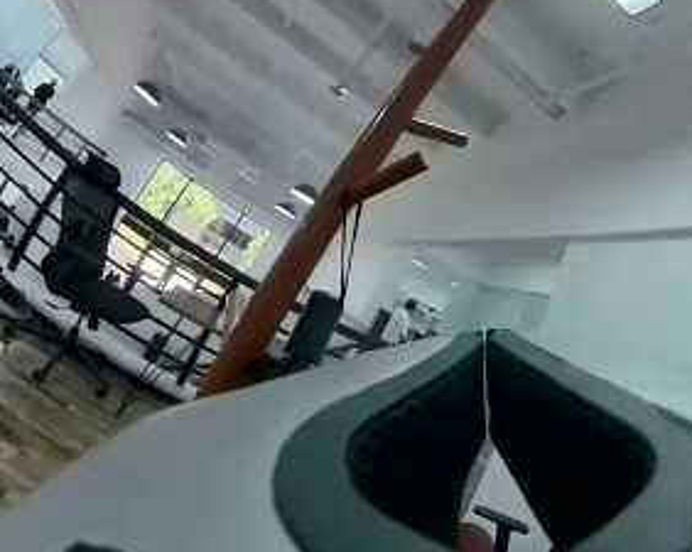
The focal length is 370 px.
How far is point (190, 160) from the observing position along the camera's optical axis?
253.84 inches

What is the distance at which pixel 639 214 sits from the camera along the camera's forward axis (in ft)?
5.140

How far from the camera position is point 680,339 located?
1.231 m

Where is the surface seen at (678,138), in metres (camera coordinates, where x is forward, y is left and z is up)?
(1.402, -1.823, 0.670)

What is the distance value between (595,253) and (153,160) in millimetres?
6928

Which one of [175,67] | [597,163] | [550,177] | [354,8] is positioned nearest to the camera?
[597,163]

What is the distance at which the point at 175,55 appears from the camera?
17.432 feet

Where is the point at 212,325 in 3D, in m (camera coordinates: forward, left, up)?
(2.103, 0.706, -0.272)

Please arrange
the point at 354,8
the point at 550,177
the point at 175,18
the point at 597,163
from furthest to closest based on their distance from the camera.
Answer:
1. the point at 175,18
2. the point at 354,8
3. the point at 550,177
4. the point at 597,163

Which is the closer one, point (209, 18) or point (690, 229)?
point (690, 229)

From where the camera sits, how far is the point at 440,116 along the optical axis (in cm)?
349.9

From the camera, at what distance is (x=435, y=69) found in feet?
1.162

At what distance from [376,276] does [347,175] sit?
4.068 m

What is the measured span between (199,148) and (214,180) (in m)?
0.622

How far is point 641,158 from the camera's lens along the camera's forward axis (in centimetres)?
162.9

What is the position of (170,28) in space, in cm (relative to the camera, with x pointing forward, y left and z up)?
(470.9, 281.5, 331.1)

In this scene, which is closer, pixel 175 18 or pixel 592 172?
pixel 592 172

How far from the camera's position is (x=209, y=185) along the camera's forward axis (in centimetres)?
649.3

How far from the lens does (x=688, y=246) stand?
4.190 ft

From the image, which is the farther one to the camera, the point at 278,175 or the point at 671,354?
the point at 278,175

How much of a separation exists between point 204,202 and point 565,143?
19.494 feet

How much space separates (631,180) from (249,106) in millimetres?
5579

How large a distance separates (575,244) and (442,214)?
1.727 meters
